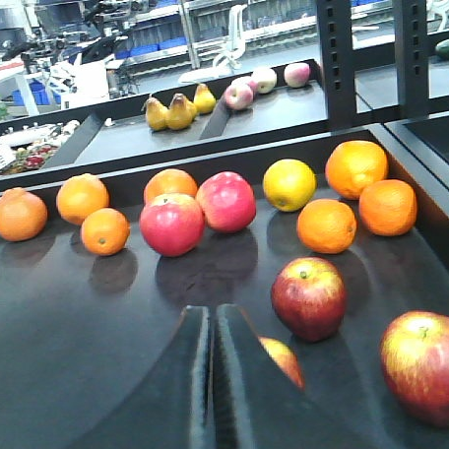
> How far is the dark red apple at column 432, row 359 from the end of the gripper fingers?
About 11.6 in straight-line.
